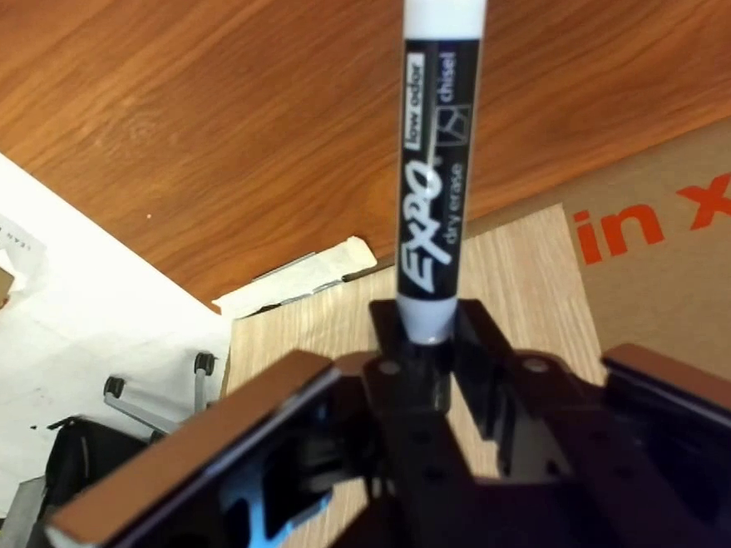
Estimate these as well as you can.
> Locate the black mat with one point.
not in frame
